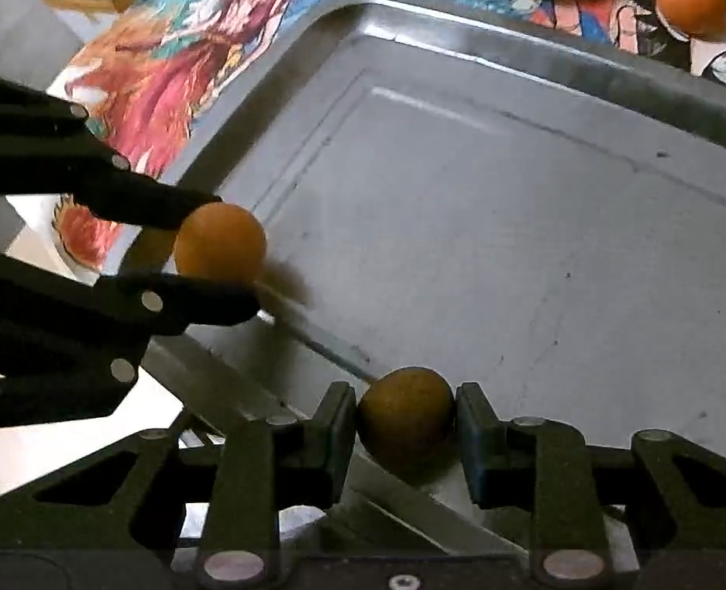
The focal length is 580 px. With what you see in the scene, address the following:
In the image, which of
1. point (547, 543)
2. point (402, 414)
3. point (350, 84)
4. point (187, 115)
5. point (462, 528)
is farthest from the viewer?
point (187, 115)

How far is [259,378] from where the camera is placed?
20.9 centimetres

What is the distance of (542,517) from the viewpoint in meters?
0.068

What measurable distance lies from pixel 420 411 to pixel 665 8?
20.4 centimetres

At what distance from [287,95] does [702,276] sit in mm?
197

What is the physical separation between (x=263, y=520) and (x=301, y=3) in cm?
28.6

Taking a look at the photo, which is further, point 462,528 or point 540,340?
point 540,340

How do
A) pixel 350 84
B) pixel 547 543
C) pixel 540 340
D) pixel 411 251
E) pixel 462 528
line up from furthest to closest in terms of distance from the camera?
pixel 350 84 > pixel 411 251 > pixel 540 340 > pixel 462 528 > pixel 547 543

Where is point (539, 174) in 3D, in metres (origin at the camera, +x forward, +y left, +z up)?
(0.210, -0.067, 0.045)

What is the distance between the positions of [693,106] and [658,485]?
0.588ft

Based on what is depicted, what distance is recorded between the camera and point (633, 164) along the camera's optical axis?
199 millimetres

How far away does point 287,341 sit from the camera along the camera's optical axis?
21.3 cm

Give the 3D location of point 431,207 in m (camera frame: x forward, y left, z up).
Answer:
(0.218, -0.026, 0.033)

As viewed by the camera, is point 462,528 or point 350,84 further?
point 350,84

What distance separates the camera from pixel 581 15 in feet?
0.766

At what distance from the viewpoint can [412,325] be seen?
0.202m

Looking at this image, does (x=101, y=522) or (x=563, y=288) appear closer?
(x=101, y=522)

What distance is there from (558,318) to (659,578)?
14.4 centimetres

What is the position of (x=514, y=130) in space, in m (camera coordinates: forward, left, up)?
(0.221, -0.060, 0.066)

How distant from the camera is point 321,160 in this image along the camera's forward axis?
24.2cm

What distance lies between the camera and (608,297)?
0.605 feet

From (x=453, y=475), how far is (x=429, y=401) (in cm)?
4.5

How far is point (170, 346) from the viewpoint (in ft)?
0.712
